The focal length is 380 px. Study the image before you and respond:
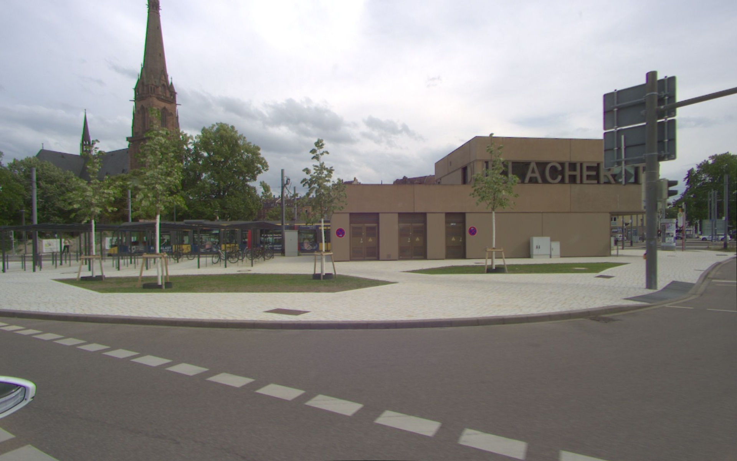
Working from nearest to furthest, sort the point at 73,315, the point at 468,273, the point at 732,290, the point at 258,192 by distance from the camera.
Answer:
the point at 73,315 < the point at 732,290 < the point at 468,273 < the point at 258,192

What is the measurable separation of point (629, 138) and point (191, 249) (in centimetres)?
3324

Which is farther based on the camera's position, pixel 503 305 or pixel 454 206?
pixel 454 206

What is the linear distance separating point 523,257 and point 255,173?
5204 centimetres

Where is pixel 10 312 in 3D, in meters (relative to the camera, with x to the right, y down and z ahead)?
(-7.62, 1.53, 8.00)

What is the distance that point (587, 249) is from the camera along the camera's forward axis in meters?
24.8

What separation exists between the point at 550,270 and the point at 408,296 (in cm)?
1073

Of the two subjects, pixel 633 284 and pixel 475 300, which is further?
pixel 633 284

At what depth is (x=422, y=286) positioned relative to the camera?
12033 millimetres

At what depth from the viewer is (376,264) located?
2133 centimetres

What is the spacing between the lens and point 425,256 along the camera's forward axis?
78.3ft

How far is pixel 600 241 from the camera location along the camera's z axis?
24888 millimetres

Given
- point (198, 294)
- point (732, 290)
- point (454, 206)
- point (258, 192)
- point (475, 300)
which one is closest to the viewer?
point (475, 300)

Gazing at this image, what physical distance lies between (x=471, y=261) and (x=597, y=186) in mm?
10156

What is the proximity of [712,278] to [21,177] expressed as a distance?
9041 cm

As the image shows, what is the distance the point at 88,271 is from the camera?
20.2 meters

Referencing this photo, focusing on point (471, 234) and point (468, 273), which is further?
point (471, 234)

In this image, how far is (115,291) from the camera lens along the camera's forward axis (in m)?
11.5

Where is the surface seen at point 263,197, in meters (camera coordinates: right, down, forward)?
(-19.31, -7.02, 69.31)

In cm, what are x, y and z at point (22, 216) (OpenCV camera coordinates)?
(-6403, -369, 6975)

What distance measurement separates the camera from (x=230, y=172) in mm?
62750

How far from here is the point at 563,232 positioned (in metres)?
24.6

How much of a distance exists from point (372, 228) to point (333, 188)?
7546mm
